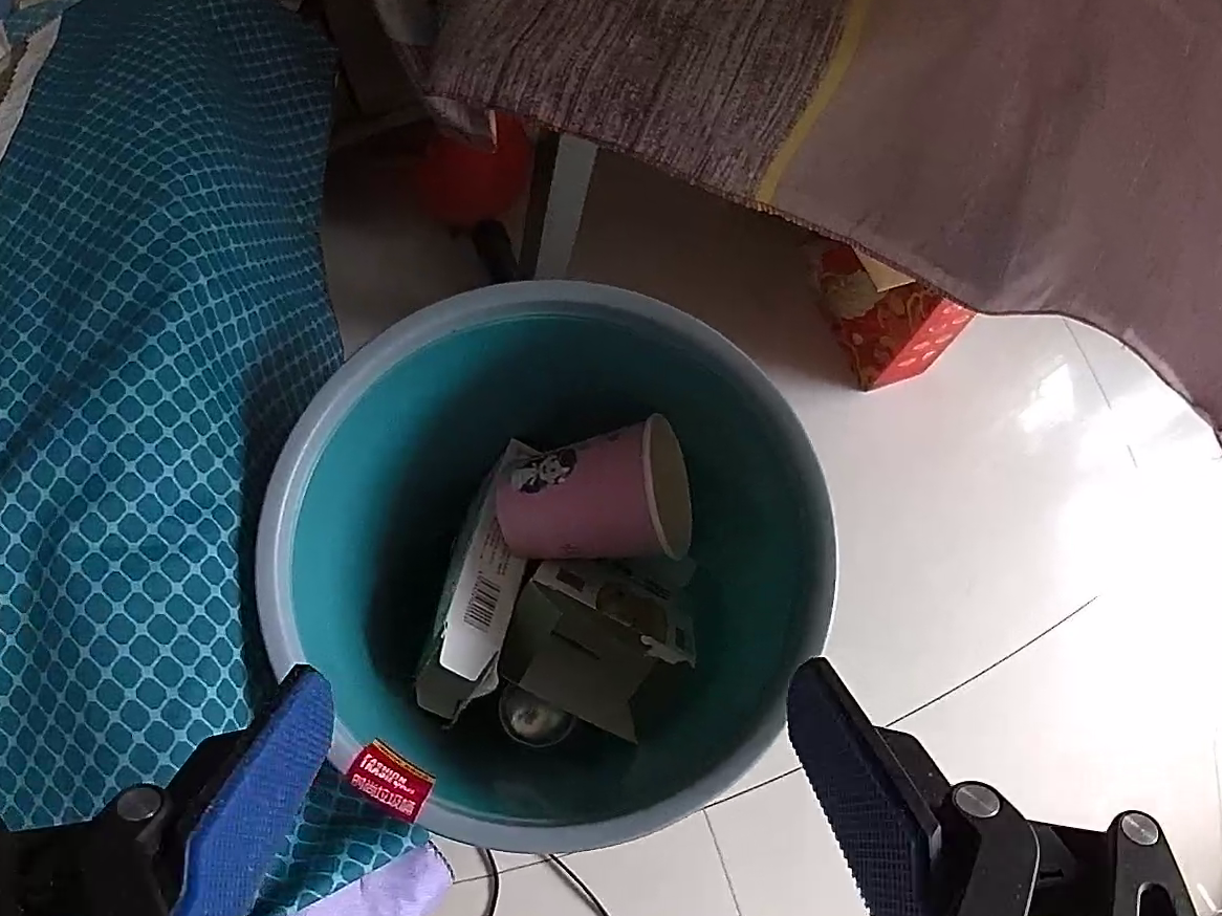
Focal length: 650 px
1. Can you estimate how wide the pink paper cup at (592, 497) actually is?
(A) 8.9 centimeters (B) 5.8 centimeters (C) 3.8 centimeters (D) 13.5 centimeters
(B)
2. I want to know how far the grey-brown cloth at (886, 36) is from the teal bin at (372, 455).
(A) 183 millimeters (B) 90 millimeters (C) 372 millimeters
(C)
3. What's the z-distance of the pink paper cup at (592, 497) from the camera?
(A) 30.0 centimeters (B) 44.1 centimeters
(A)
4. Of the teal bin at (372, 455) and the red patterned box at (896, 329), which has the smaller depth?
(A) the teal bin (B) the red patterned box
(A)
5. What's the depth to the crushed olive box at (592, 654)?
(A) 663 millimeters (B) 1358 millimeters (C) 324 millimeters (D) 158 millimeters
(C)
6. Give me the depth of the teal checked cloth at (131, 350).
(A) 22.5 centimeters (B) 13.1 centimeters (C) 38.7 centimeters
(A)
